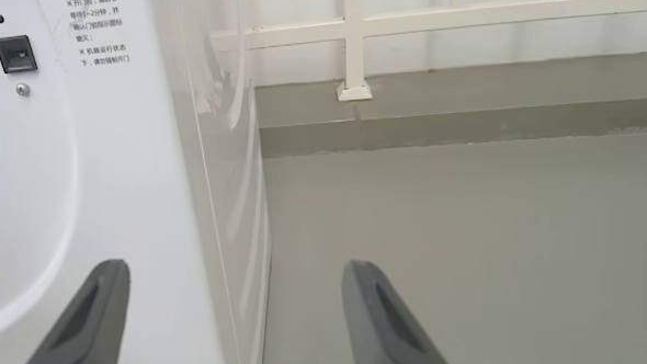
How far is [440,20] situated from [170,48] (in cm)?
89.1

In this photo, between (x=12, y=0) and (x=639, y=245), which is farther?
(x=639, y=245)

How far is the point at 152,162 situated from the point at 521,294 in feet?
1.94

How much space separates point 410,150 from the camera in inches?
43.79

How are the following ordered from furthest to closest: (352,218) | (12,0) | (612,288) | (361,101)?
(361,101) → (352,218) → (612,288) → (12,0)

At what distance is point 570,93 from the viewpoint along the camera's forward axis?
1.12 metres

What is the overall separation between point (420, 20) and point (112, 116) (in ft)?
2.94

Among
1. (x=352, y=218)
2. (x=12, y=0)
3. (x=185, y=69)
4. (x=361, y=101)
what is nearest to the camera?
(x=12, y=0)

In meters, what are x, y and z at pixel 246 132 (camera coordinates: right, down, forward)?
(-0.088, -0.056, 0.605)

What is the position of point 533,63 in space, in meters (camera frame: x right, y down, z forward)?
(0.439, -0.253, 1.253)

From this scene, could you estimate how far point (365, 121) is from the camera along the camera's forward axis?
1070 mm

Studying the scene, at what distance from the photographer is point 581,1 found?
109.6cm

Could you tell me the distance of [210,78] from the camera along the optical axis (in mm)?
396

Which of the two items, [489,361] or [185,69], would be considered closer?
[185,69]

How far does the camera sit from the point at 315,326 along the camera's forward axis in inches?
27.90

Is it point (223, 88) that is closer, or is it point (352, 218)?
point (223, 88)

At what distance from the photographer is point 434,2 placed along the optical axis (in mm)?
1129

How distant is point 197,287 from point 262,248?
0.34m

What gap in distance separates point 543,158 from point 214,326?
840 millimetres

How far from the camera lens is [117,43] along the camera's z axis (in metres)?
0.28

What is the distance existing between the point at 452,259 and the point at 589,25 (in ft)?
2.22

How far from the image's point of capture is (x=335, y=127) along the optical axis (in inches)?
42.10

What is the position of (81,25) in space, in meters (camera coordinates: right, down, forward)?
(-0.128, -0.084, 0.269)
